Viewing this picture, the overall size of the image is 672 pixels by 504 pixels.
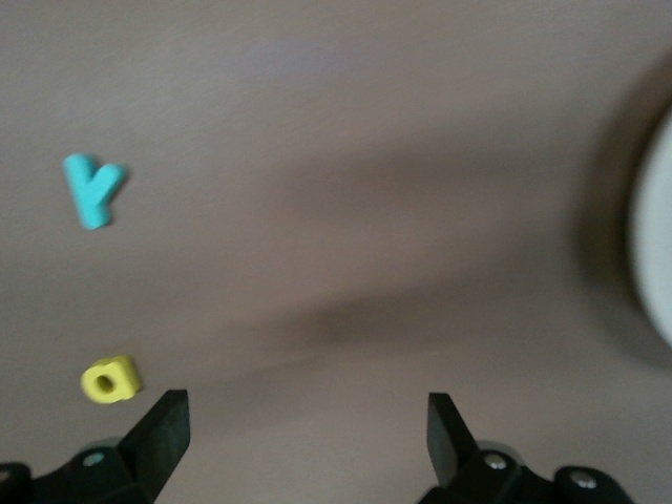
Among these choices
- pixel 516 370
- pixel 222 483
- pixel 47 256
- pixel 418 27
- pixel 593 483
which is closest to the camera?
pixel 593 483

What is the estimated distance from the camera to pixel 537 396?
237 millimetres

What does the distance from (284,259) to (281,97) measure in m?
0.079

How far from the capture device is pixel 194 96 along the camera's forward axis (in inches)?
7.37

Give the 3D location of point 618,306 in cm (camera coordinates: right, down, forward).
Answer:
(15.3, 2.9, 22.0)

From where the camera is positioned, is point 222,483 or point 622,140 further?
point 222,483

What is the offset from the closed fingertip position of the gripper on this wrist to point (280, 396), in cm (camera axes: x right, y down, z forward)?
(-2.3, 2.3, 7.0)

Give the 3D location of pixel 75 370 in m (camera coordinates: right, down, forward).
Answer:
(-0.149, 0.066, 0.227)

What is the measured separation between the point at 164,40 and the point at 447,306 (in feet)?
0.619

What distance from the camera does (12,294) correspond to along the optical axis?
21.4 cm

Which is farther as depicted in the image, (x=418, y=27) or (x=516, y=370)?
(x=516, y=370)

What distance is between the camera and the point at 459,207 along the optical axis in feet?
0.669

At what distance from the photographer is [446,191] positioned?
0.202 m

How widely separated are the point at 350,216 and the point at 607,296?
14.7cm

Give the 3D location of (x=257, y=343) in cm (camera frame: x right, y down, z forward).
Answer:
(-4.5, 5.0, 22.4)

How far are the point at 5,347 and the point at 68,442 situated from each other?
6.8 cm

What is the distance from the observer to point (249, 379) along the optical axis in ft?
0.757

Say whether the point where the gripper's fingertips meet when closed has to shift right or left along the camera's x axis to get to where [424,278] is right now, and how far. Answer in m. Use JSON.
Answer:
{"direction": "right", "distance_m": 0.056}

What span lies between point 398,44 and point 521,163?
82 millimetres

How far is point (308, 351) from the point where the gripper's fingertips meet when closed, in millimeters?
63

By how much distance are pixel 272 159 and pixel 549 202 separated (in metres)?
0.140

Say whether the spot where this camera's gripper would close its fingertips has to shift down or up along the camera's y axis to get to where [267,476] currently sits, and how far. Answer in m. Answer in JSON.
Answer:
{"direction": "down", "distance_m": 0.079}

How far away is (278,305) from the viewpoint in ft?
0.714

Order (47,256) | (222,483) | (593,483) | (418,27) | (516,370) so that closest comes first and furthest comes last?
(593,483) → (418,27) → (47,256) → (516,370) → (222,483)

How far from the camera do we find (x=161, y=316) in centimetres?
21.9

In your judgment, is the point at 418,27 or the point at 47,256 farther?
the point at 47,256

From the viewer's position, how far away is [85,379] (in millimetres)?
223
